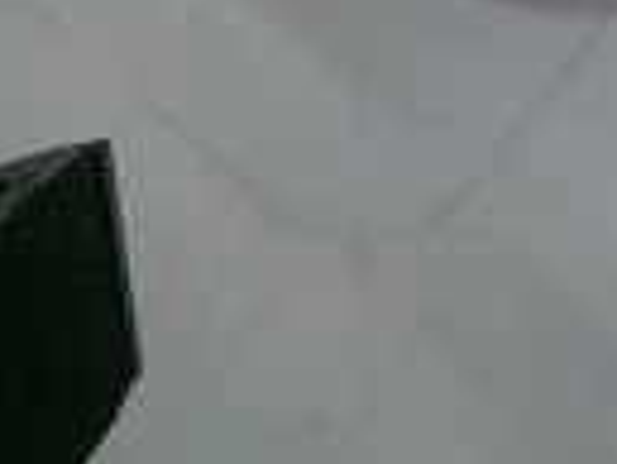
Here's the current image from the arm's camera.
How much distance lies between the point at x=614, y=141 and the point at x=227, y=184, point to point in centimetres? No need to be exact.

9

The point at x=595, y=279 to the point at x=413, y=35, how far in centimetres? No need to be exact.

7

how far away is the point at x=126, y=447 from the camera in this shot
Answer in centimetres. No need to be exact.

24

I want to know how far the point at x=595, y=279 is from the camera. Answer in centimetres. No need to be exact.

22

